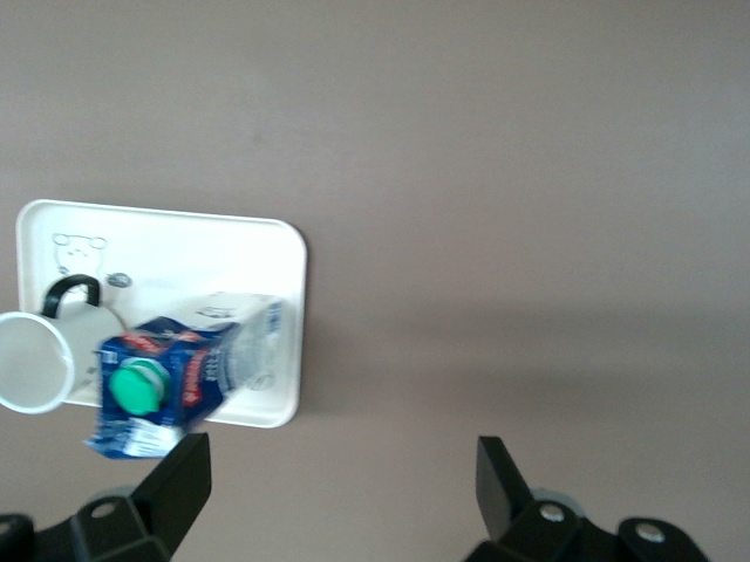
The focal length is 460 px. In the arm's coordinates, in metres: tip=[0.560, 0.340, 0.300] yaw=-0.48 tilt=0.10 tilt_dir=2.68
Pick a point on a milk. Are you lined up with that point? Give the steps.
Milk: pixel (165, 379)
Where the gripper would land: (393, 307)
Offset right in the image ≈ -0.133 m
Offset up in the image ≈ -0.014 m
Image right, in the arm's axes = (cos(yaw), sin(yaw)) = (cos(-0.48), sin(-0.48)) = (0.887, -0.462)
Image up, in the arm's axes = (-sin(yaw), cos(yaw)) = (0.462, 0.887)
Move = offset right * image right + offset up * image up = -0.133 * (0.887, -0.462) + (-0.014) * (0.462, 0.887) = (-0.124, 0.049) m
Goal = tip + move = (0.560, 0.340) + (-0.124, 0.049) = (0.436, 0.389) m
Length of the move = sqrt((-0.124)^2 + 0.049^2) = 0.133 m
Lined up (within 0.02 m)? 0.133 >= 0.02, so no
